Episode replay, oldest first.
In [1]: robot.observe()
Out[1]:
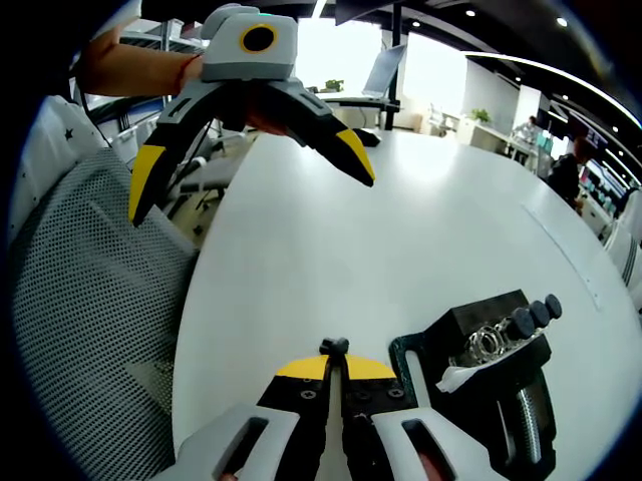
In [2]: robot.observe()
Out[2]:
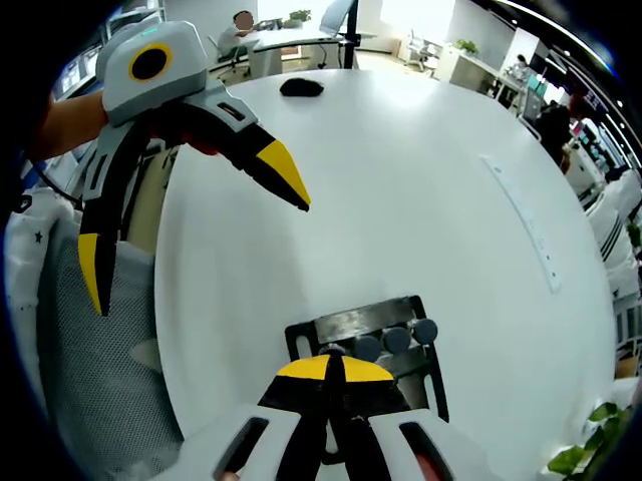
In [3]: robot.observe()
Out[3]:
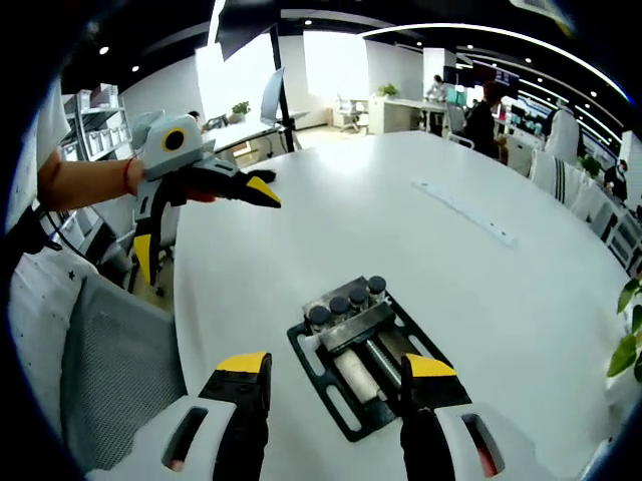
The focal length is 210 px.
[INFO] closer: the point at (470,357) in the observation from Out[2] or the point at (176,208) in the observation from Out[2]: The point at (470,357) in the observation from Out[2].
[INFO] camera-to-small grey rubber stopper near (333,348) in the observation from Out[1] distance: 125 millimeters.
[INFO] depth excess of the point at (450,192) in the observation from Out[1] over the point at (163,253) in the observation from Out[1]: 146 millimeters.
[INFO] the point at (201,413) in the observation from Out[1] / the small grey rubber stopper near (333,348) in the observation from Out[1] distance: 104 millimeters.
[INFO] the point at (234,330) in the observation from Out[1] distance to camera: 139 millimeters.
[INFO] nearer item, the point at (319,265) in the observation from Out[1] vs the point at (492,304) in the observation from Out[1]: The point at (492,304) in the observation from Out[1].
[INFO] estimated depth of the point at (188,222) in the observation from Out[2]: 230 millimeters.
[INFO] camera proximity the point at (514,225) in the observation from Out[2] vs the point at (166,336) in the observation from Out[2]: The point at (166,336) in the observation from Out[2].
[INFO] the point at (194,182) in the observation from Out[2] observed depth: 256 millimeters.
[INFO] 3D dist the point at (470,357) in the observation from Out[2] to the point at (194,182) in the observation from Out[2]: 430 millimeters.
